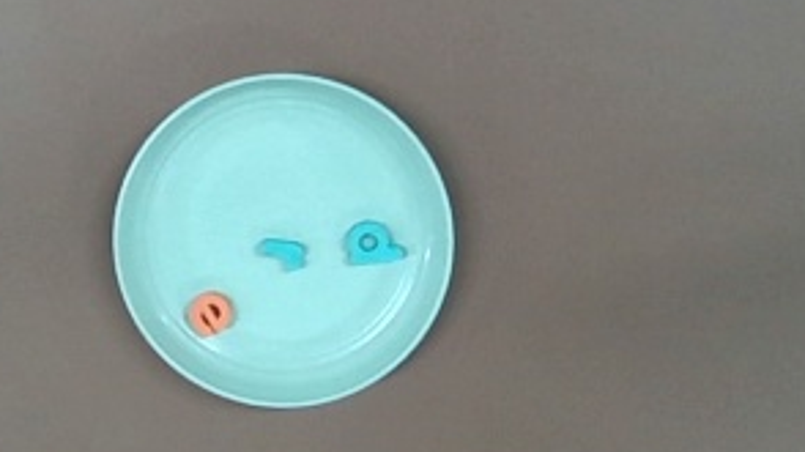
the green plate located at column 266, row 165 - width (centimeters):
20.1
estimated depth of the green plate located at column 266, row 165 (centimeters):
63.3
